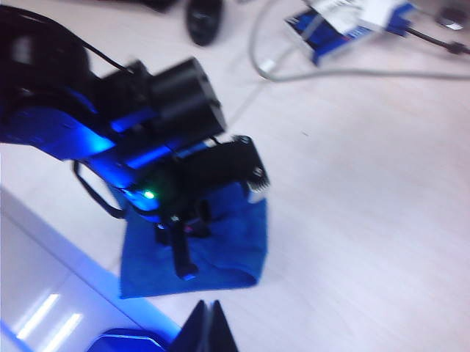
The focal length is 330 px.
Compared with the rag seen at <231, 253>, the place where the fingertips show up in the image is lower.
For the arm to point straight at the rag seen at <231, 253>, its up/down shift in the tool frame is 0.19 m down.
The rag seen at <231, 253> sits 0.29 m from the gripper's fingertips.
